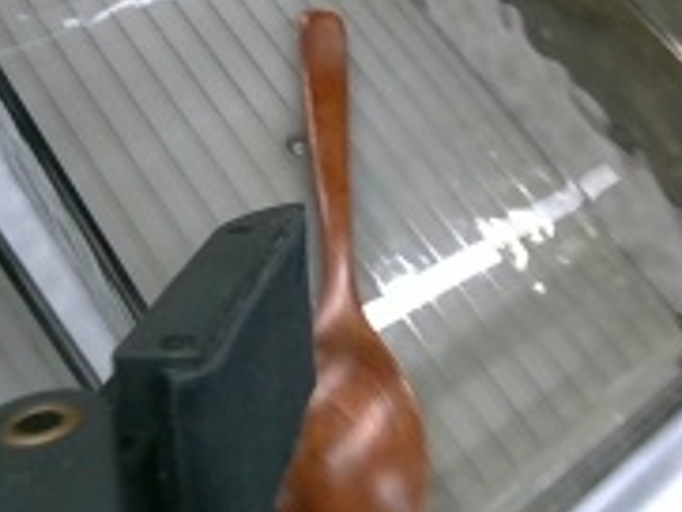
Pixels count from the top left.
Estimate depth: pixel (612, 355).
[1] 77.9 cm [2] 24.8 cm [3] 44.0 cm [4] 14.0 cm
2
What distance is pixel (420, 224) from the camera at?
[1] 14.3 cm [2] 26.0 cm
2
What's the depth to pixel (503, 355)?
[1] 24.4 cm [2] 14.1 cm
1
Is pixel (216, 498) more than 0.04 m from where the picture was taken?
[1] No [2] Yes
2
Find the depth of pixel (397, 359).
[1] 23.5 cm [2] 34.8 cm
1
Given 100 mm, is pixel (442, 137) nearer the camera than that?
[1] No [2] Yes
1
